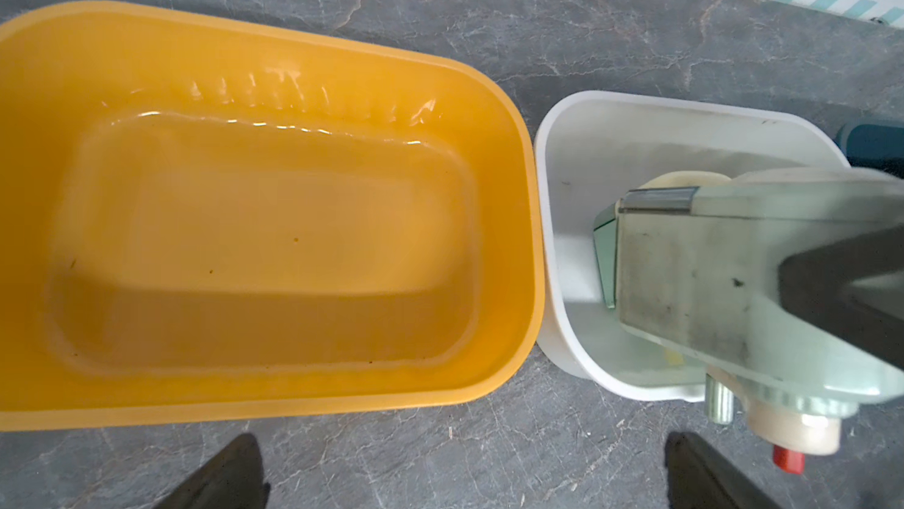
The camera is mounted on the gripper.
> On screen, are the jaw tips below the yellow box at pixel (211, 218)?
Yes
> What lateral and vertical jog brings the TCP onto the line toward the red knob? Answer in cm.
11.6 cm to the right and 4.5 cm down
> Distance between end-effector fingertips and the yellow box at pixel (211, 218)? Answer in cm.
Approx. 19.5 cm
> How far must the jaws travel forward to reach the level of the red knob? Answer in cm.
Approx. 3.2 cm
